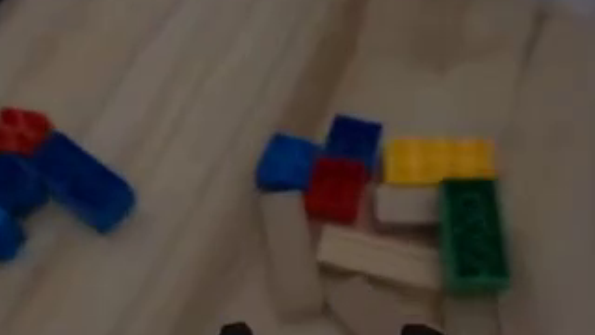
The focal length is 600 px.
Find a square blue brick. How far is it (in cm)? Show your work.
Location: (289, 155)
Edges: (277, 191), (295, 138)
Span in pixels = sqrt((295 - 277)^2 + (191 - 138)^2) = 56 px
Physical span: about 3.6 cm
Depth = focal length * physical span / span in pixels = 600 * 3.6 / 56 = 38.6 cm
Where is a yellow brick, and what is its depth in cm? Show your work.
Location: (421, 160)
Edges: (385, 161), (493, 161)
Span in pixels = 493 - 385 = 108 px
Physical span: about 6.5 cm
Depth = focal length * physical span / span in pixels = 600 * 6.5 / 108 = 36.1 cm
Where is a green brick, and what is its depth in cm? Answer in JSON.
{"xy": [471, 220], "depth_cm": 32.7}
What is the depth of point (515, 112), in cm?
40.6
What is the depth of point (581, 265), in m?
0.355
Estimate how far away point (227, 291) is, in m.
0.353
